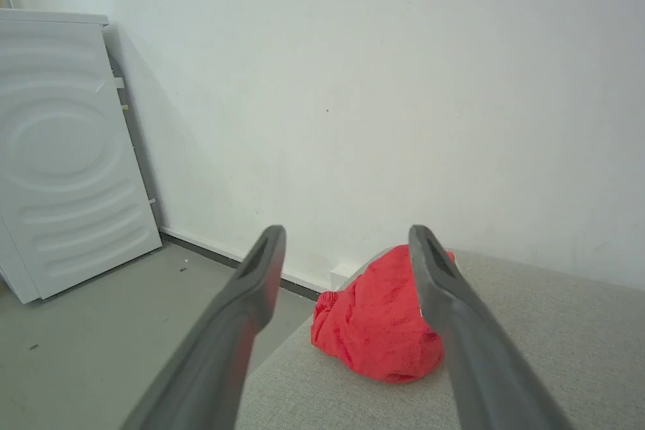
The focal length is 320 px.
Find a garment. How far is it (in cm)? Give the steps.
Location: (369, 328)
Endpoints: (354, 280), (390, 382)
Span in pixels = √((390 - 354)² + (382 - 280)²) = 108 px
Physical span ≈ 10.3 cm
Depth = focal length · physical span / span in pixels = 320 · 10.3 / 108 = 30.5 cm
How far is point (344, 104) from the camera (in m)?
0.681
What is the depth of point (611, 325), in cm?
32.5
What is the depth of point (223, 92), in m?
0.869
